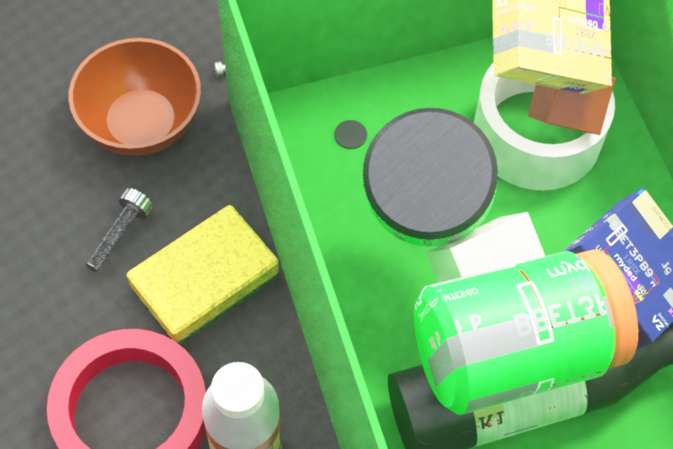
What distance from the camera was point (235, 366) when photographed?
0.749m

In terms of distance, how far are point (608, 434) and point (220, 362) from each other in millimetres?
266

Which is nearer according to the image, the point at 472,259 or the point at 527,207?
the point at 472,259

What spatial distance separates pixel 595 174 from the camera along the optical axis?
3.099 ft

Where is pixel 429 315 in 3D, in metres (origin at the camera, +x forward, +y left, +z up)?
(0.746, -0.054, -0.053)

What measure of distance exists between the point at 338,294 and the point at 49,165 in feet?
0.779

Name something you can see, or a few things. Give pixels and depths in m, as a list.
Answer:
- cube (571,108): 0.877 m
- sponge (203,274): 0.877 m

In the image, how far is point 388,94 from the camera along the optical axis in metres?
0.974

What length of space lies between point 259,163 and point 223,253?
6.7 centimetres

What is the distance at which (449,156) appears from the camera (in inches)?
31.47

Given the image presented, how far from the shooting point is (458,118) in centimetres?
80.4

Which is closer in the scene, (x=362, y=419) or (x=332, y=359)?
(x=362, y=419)

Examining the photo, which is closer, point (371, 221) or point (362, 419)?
point (362, 419)

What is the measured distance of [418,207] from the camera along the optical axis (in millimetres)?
795

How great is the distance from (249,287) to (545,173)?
0.742 feet

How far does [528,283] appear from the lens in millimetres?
740

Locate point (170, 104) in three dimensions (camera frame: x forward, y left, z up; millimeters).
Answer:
(965, 125, 90)

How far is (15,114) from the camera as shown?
0.964 m
